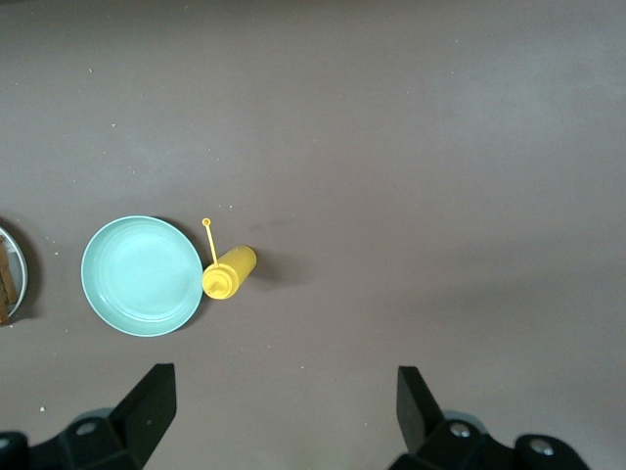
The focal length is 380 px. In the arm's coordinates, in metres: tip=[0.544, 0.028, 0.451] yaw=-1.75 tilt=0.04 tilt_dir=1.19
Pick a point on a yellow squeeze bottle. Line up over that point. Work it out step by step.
Yellow squeeze bottle: at (222, 278)
Where the gripper would land: (315, 243)
Gap right in the picture ≈ -0.113 m
Gap up in the picture ≈ -0.025 m
Picture right, in the arm's axes = (cos(yaw), sin(yaw)) = (cos(-1.75), sin(-1.75)) = (-0.178, -0.984)
Picture up, in the arm's axes = (-sin(yaw), cos(yaw)) = (0.984, -0.178)
Move = gap right × picture right + gap up × picture up = -0.113 × (-0.178, -0.984) + (-0.025) × (0.984, -0.178) = (-0.004, 0.116) m
New position = tip + move = (0.544, 0.028) + (-0.004, 0.116) = (0.540, 0.144) m
Distance to move = √((-0.004)² + 0.116²) = 0.116 m
Already lined up (within 0.02 m)? 0.116 ≥ 0.02, so no
